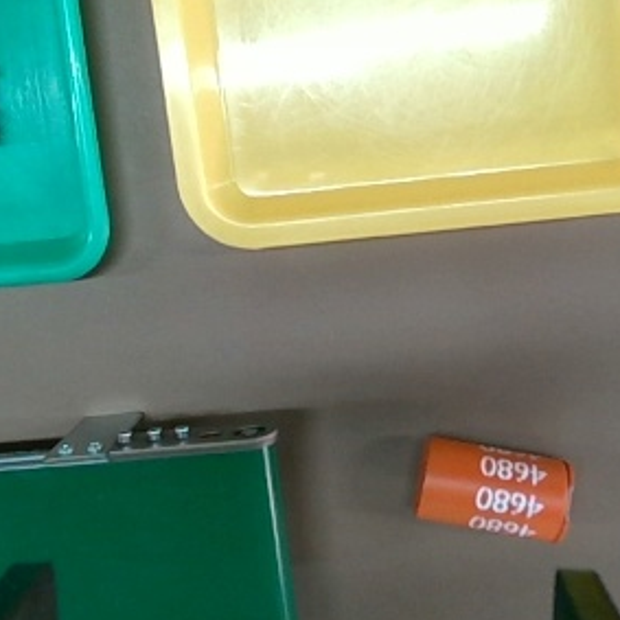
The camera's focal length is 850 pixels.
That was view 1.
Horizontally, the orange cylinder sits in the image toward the right.
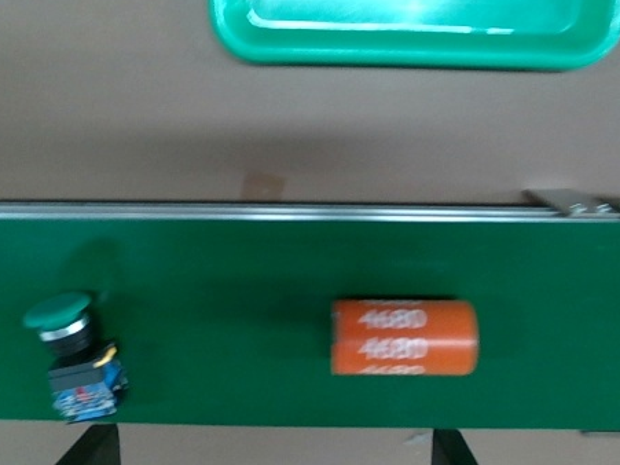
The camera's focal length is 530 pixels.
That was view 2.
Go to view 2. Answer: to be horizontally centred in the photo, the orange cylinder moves left.
